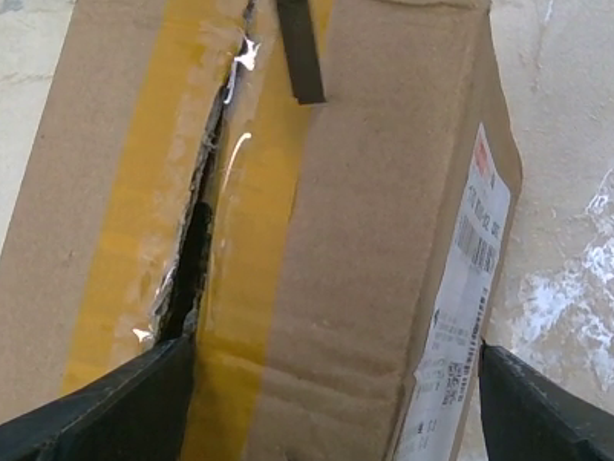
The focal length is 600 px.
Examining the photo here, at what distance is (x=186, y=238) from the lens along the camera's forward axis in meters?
0.145

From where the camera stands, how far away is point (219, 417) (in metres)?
0.136

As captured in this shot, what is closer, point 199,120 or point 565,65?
point 199,120

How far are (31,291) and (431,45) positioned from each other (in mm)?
114

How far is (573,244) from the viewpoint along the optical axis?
0.797 feet

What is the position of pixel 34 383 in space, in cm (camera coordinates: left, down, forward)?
(6.6, 3.7, 15.0)

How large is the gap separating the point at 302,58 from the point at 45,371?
9.7 centimetres

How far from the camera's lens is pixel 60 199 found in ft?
0.518

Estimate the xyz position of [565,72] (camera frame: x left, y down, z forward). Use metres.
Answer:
(-0.115, -0.070, 0.258)

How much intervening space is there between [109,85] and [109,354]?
6.8 centimetres

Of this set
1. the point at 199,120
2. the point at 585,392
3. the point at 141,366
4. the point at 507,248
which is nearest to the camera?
the point at 141,366

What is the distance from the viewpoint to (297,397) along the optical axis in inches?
5.16

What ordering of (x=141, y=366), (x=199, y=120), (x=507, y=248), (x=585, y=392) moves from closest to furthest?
(x=141, y=366)
(x=199, y=120)
(x=585, y=392)
(x=507, y=248)

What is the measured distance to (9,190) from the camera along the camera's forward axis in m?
0.345

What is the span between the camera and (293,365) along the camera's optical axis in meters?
0.133

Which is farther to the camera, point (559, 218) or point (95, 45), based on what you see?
point (559, 218)

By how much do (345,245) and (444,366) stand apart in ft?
0.170

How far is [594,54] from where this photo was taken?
0.255 metres

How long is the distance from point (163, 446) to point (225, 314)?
31 mm

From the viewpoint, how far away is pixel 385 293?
0.129 metres

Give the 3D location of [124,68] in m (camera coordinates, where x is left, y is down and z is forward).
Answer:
(0.046, -0.041, 0.158)

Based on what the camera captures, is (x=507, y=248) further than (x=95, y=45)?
Yes
